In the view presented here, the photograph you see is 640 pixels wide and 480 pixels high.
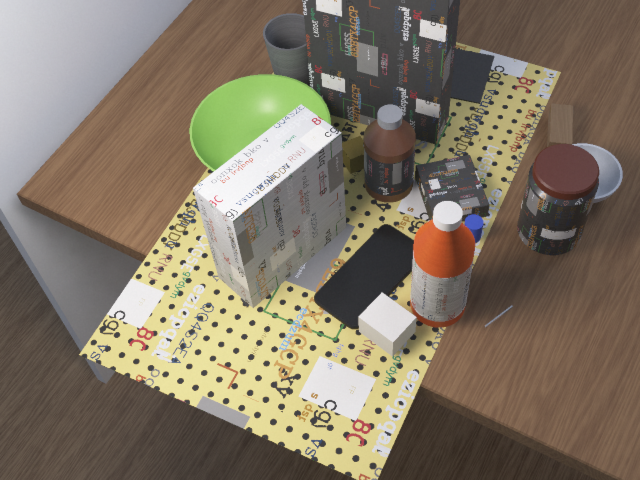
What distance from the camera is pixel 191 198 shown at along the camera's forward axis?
1.186m

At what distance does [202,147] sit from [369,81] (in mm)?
241

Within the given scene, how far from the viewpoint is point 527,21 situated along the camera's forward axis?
1342 millimetres

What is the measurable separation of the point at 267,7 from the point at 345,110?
270mm

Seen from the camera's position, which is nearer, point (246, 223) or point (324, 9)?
point (246, 223)

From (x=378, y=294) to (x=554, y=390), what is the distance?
23.4 centimetres

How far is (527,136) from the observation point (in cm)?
121.5

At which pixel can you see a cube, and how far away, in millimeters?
[353, 154], 1173 millimeters

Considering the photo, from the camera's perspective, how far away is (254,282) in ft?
3.437

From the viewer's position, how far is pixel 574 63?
4.226 feet

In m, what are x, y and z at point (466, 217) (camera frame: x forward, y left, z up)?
(1.135, -0.188, 0.029)

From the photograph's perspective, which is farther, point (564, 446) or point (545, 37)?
point (545, 37)

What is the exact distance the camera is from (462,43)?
1323 mm

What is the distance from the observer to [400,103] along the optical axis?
117.6cm

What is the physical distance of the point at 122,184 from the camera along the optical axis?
1208 millimetres

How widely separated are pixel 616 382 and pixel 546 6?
629 millimetres

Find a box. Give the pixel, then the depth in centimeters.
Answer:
(452, 186), 114.1 centimeters

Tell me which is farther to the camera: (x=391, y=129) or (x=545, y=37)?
(x=545, y=37)

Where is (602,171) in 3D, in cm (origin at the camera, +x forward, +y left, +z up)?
(116.1, -37.2, 9.0)
